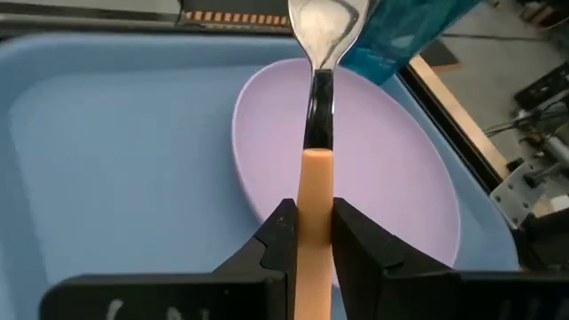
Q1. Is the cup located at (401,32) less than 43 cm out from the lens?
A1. yes

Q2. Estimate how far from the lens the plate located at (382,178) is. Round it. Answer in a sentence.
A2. The camera sees the plate located at (382,178) at a depth of 31 cm.

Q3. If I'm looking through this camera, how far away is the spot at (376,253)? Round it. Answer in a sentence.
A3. The z-distance from the camera to the spot at (376,253) is 6 cm.

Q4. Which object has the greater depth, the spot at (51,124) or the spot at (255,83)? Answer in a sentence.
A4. Between the spot at (255,83) and the spot at (51,124), the one that lies farther from the camera is the spot at (255,83).

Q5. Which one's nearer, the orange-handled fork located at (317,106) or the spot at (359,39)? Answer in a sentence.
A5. Comparing how far the orange-handled fork located at (317,106) and the spot at (359,39) are from the camera, the nearer is the orange-handled fork located at (317,106).

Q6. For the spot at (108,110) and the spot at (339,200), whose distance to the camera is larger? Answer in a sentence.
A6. Seen from the camera, of the spot at (108,110) and the spot at (339,200) the further one is the spot at (108,110).

